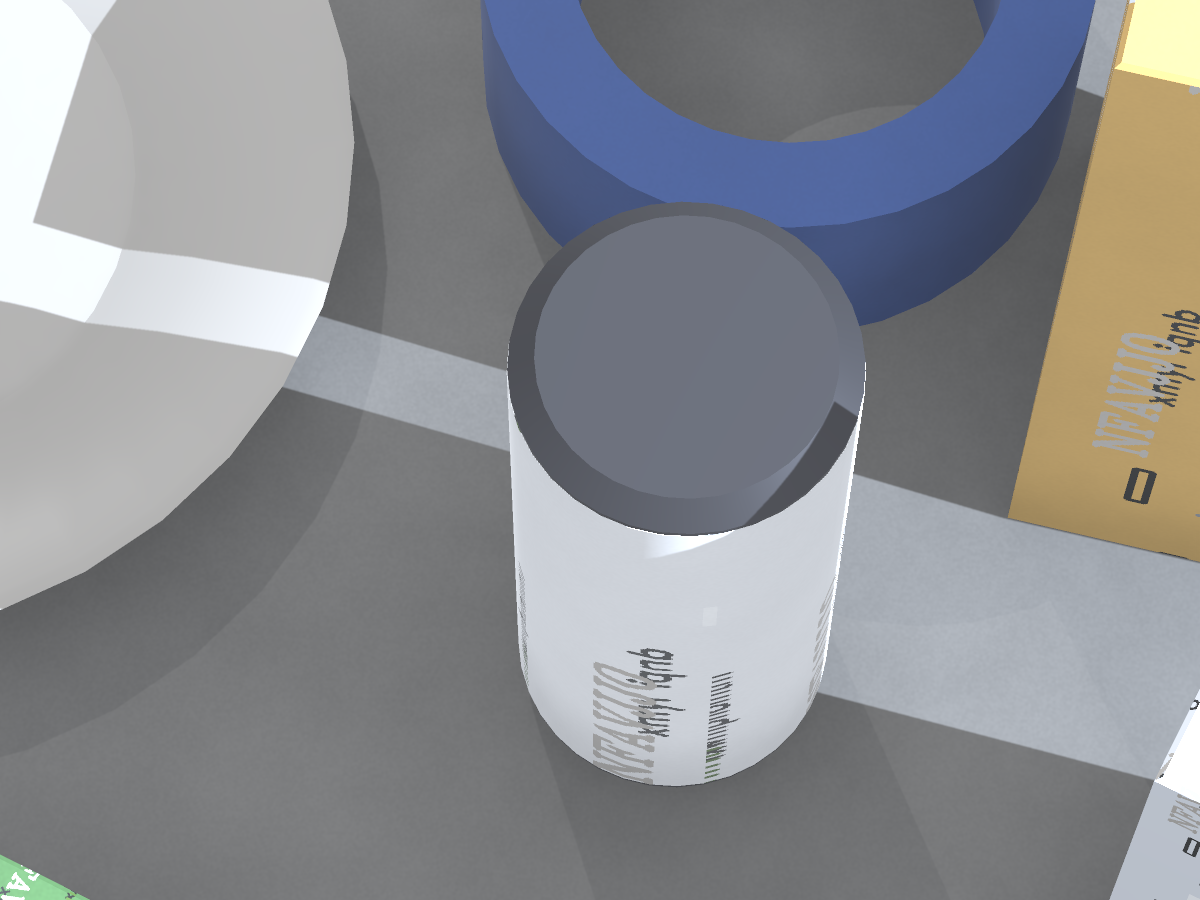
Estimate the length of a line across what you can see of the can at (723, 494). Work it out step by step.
Actual size ≈ 5.2 cm
Edges: (512, 494), (849, 494)
Apparent size = 849 - 512 = 337 px
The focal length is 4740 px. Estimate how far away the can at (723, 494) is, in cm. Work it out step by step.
Distance from the camera = focal length · actual size / apparent size = 4740 · 5.2 / 337 = 73.1 cm
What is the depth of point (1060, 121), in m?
0.831
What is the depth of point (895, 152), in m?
0.803
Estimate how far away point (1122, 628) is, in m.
0.824
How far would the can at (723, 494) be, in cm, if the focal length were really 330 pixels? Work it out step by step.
Distance from the camera = focal length · actual size / apparent size = 330 · 5.2 / 337 = 5.1 cm
